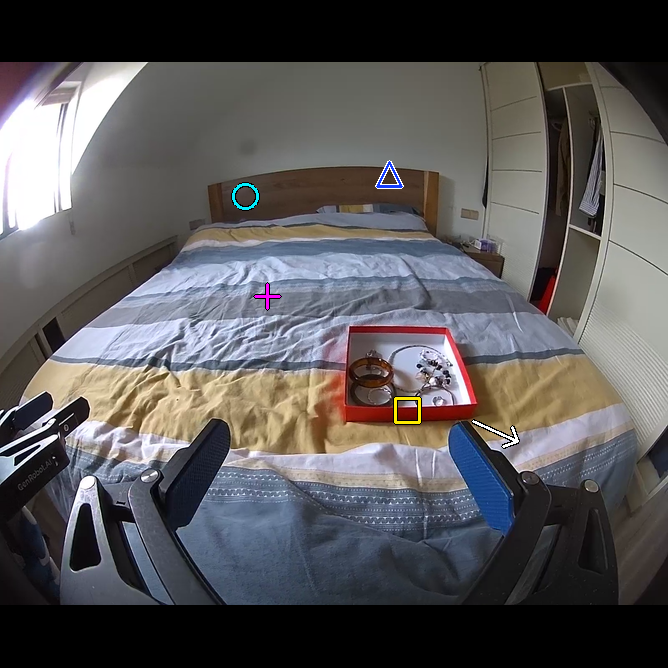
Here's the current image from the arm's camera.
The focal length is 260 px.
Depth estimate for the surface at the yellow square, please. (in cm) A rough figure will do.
The depth of the surface at the yellow square is 35 centimetres.
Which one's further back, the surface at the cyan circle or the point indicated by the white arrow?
Comparing the point indicated by the white arrow and the surface at the cyan circle, the more distant object is the surface at the cyan circle.
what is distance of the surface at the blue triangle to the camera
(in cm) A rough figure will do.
In camera coordinates, the surface at the blue triangle has a depth of 162 centimetres.
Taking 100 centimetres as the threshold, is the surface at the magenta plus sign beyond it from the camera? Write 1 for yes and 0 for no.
0
